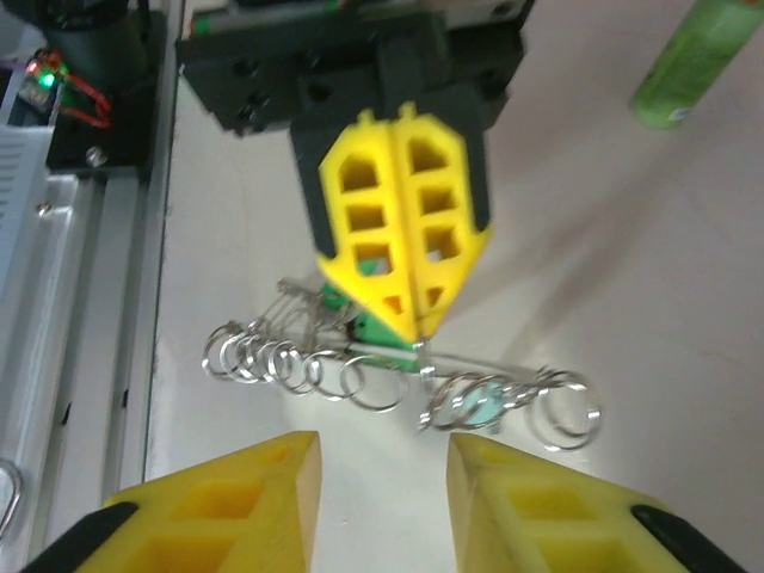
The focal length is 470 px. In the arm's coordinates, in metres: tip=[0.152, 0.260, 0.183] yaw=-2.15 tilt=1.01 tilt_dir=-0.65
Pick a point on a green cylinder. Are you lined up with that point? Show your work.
Green cylinder: pixel (718, 26)
Going straight down, the gripper lands at: (346, 522)
Offset right in the picture ≈ 0.255 m
Offset up in the picture ≈ 0.322 m
Picture right, in the arm's axes = (cos(yaw), sin(yaw)) = (cos(-2.15), sin(-2.15)) = (-0.547, -0.837)
Picture up, in the arm's axes = (-sin(yaw), cos(yaw)) = (0.837, -0.547)
Move = offset right · picture right + offset up · picture up = 0.255 · (-0.547, -0.837) + 0.322 · (0.837, -0.547) = (0.130, -0.390) m
Target = tip + move = (0.152, 0.260) + (0.130, -0.390) = (0.282, -0.130) m
Distance to move = √(0.130² + (-0.390)²) = 0.411 m
Lined up (within 0.02 m)? 0.411 ≥ 0.02, so no
